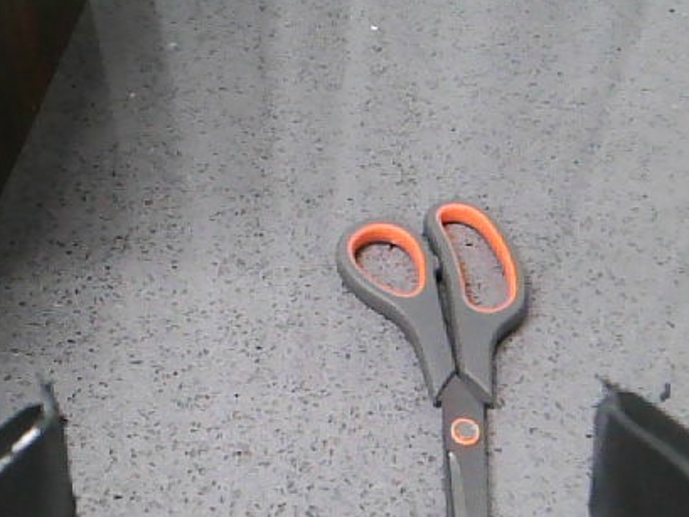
how much behind the scissors at (x=452, y=351) is point (x=283, y=68)
Use millimetres.
About 136 millimetres
Estimate the camera's range to point (x=453, y=243). Use millimetres.
About 368 millimetres
Let me know whether point (x=543, y=440) is farther from the camera than 700 millimetres. True or false?
False
For this image, determine the depth of point (x=267, y=450). Use millimetres.
About 294 millimetres
Give an estimate of the distance between point (x=543, y=440) and the scissors at (x=452, y=351). Use millimetres.
About 46 millimetres
Is point (x=400, y=378) nearer to the camera than point (x=96, y=125), or the other way round?
Point (x=400, y=378)
depth from camera for point (x=267, y=282)
Use millimetres.
About 347 millimetres
